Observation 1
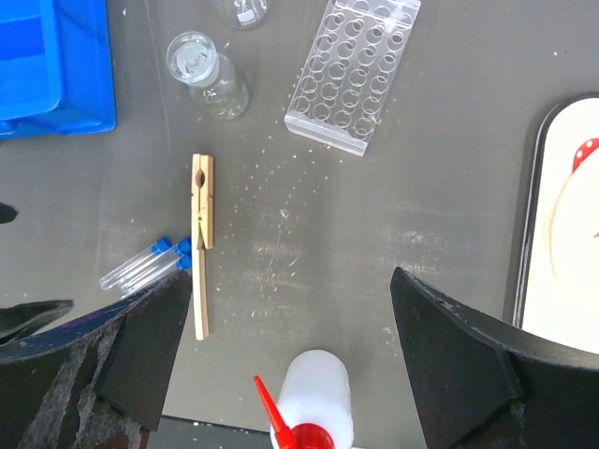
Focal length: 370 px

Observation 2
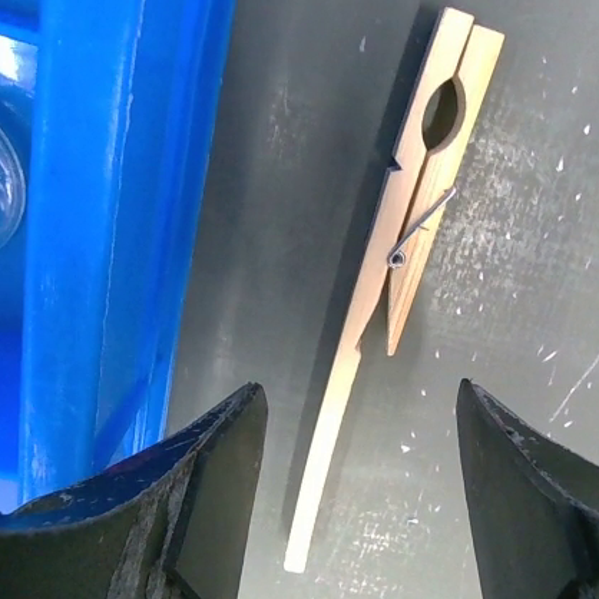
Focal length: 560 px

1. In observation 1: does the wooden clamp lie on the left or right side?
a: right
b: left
b
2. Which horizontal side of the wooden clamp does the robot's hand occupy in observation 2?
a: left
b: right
a
